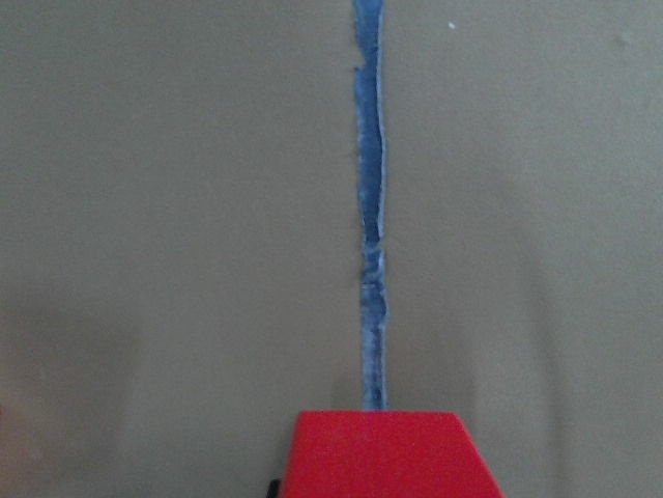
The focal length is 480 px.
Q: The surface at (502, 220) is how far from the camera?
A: approx. 6.2 inches
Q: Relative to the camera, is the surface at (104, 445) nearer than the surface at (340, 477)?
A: no
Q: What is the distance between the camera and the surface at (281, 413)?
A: approx. 6.4 inches
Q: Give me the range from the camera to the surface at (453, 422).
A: approx. 5.2 inches
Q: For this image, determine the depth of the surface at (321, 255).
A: approx. 6.2 inches
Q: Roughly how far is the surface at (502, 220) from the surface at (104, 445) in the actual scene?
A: approx. 6.1 inches
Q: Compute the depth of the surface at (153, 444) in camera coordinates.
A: approx. 6.4 inches
